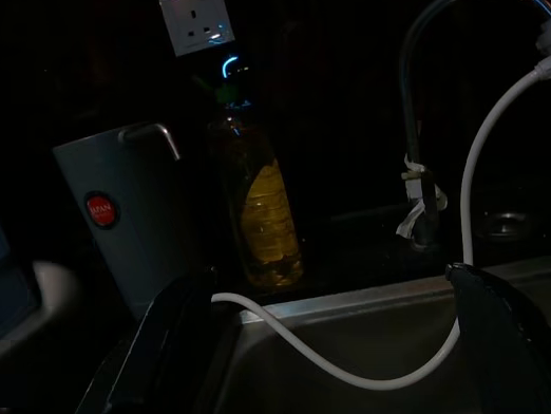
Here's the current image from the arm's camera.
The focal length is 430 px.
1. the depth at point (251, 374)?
About 48.7 centimeters
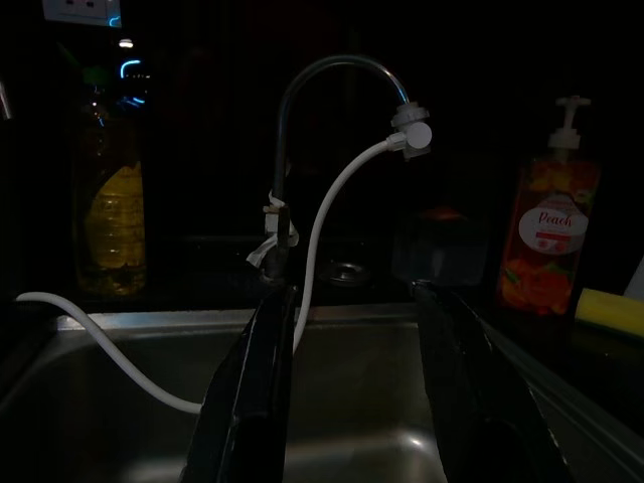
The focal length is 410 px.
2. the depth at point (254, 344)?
About 7.8 centimeters
